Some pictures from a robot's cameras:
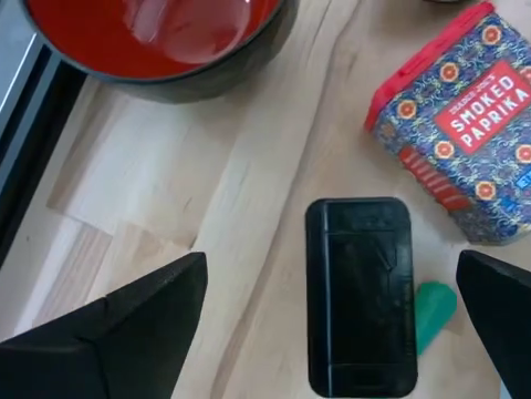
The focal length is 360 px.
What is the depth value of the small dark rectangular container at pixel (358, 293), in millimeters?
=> 99 mm.
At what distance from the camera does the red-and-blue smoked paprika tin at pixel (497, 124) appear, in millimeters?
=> 133 mm.
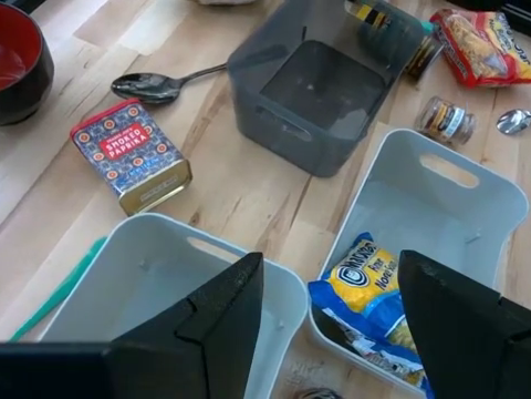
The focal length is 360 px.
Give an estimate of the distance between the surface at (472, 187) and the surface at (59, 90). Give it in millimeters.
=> 417 mm.
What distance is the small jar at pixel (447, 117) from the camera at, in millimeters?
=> 375 mm.
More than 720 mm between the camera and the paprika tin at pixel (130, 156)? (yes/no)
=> No.
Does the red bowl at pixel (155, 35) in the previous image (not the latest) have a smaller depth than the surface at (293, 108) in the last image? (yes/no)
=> Yes.
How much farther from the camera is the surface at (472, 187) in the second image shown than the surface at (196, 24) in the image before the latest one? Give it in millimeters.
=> 145 mm.
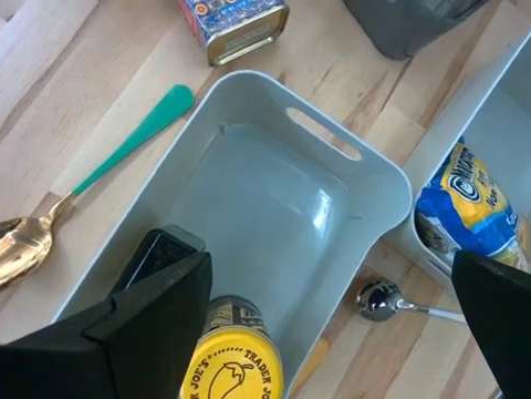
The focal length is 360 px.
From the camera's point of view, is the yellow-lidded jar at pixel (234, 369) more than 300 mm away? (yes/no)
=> No.
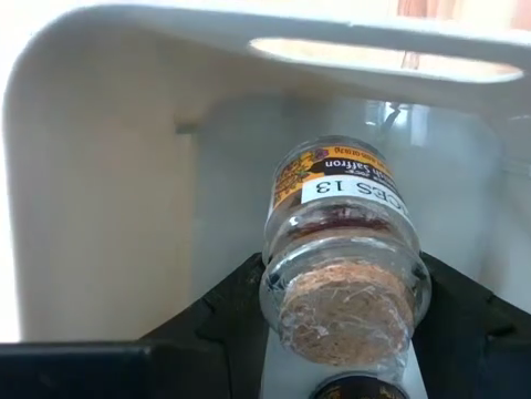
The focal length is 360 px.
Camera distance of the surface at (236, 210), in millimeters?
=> 148 mm.
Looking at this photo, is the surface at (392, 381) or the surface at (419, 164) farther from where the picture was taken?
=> The surface at (392, 381).
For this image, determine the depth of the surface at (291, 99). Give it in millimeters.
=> 134 mm.
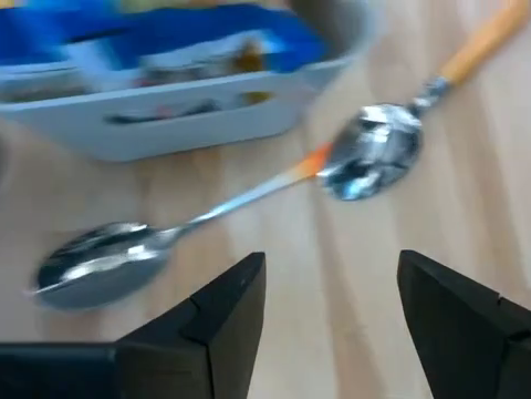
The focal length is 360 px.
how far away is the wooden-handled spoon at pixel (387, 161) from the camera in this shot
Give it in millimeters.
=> 195 mm.
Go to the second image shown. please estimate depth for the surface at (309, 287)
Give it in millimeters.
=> 221 mm.
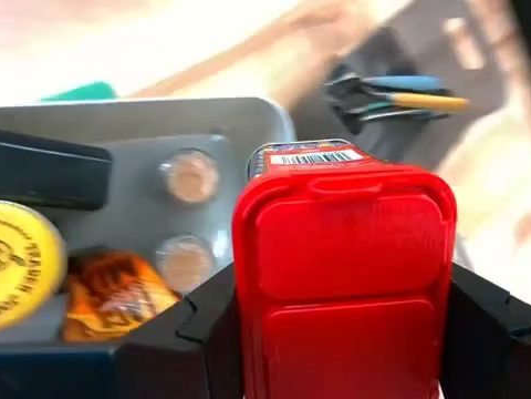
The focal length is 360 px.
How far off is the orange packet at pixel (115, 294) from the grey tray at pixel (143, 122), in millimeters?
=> 105 mm.
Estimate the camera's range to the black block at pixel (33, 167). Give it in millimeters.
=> 170 mm.
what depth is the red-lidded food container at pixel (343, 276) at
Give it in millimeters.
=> 70 mm.
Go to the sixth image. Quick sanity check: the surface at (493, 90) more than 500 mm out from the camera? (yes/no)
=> No.
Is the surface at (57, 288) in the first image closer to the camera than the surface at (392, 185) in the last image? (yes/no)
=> No.
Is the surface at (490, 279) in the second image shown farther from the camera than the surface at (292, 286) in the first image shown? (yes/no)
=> Yes.
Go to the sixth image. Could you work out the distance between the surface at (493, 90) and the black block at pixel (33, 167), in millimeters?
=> 386 mm.
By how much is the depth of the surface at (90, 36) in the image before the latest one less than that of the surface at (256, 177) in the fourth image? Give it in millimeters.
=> 51 mm.
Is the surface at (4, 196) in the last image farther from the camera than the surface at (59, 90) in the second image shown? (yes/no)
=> No.
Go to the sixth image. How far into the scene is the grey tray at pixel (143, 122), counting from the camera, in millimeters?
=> 234 mm.
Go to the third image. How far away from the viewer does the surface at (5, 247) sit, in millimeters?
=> 242 mm.
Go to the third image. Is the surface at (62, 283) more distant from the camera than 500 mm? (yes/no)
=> No.
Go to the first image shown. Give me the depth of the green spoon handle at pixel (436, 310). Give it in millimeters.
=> 166 mm.
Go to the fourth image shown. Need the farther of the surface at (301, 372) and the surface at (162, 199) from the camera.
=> The surface at (301, 372).
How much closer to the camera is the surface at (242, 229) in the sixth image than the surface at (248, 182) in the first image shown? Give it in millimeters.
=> 124 mm.
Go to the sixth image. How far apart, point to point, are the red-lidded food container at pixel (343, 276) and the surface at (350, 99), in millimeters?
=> 302 mm.
